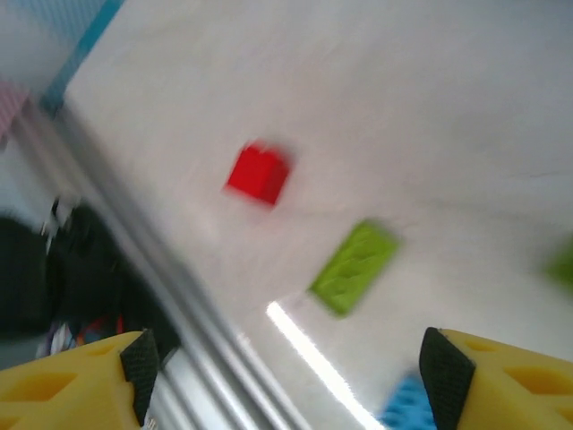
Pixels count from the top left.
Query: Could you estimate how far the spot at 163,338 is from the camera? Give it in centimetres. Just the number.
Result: 29.9
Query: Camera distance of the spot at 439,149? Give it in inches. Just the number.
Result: 9.4
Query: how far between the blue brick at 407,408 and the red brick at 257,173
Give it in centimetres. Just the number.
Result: 17.8
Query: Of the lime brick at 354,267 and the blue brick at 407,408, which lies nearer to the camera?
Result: blue brick
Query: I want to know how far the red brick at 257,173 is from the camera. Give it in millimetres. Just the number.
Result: 259
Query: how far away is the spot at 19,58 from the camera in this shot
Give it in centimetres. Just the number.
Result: 43.8
